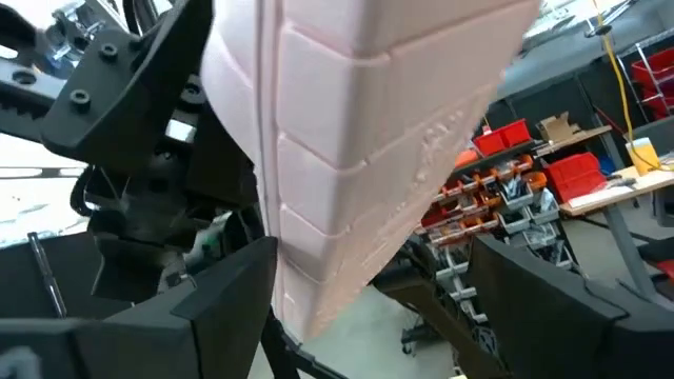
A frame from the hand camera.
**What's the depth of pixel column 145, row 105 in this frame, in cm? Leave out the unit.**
10.3

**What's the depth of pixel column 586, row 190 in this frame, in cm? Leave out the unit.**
204.4

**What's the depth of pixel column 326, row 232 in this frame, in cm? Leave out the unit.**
8.8

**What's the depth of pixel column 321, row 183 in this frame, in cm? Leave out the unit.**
7.7

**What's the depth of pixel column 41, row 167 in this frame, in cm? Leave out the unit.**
267.5

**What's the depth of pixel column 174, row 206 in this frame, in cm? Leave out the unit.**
13.5

